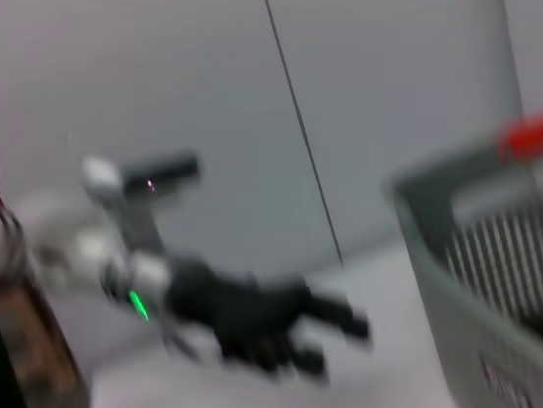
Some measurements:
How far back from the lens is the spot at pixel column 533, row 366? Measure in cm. 32.9
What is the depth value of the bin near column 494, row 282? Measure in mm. 565
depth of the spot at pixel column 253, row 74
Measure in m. 0.758
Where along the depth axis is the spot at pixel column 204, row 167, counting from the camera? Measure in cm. 77.9
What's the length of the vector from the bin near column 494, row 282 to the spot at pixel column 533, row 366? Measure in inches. 9.7
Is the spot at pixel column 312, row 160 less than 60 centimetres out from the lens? No.
